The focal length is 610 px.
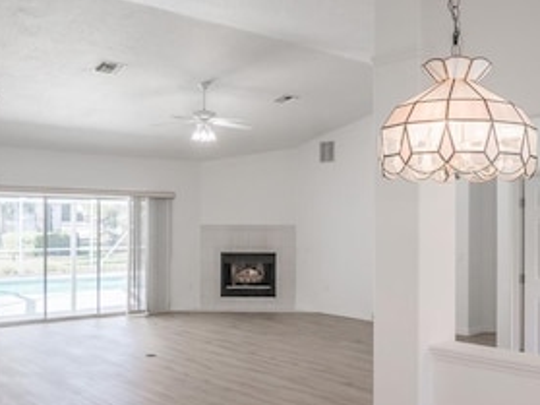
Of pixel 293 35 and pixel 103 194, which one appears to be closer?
pixel 293 35

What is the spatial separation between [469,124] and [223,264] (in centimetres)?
1013

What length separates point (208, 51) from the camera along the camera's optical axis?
6.27 m

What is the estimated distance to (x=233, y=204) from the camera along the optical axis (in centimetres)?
1169

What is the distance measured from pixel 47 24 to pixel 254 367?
4.11 m

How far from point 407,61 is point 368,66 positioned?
368 centimetres

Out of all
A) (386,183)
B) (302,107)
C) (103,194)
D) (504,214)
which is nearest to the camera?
(386,183)

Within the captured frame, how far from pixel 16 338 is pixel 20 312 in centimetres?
273

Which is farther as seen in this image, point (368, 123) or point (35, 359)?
point (368, 123)

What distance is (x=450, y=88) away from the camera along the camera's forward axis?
5.83 ft

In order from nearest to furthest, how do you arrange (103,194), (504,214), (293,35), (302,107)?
(293,35)
(504,214)
(302,107)
(103,194)

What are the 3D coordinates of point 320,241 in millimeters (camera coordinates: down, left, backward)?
(710, -922, -11051)

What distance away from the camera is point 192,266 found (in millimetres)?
11697

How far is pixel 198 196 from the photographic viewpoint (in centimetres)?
1186

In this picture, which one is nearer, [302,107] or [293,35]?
[293,35]

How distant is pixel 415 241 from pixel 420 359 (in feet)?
2.19

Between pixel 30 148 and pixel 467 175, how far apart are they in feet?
30.5

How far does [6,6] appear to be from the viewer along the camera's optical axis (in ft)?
16.9

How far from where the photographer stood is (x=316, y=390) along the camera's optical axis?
5931 millimetres

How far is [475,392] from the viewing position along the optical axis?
3.25 m

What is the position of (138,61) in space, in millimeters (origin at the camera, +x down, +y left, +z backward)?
(-1458, 1356, -6518)

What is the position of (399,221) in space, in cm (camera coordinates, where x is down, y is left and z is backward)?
(12, -76, -353)

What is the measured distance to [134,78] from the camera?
7.08 metres
